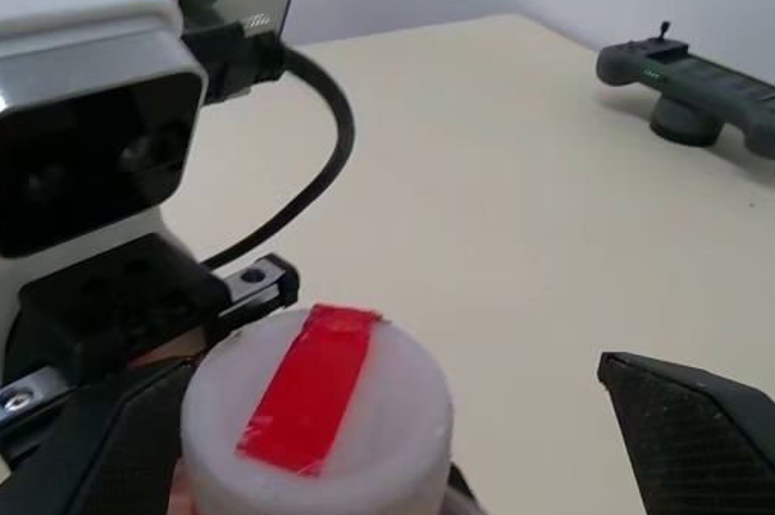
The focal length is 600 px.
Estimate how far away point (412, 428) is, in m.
0.088
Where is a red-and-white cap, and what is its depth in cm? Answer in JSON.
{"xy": [316, 410], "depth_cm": 8.9}
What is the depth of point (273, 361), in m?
0.097
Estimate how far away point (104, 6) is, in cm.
9.8
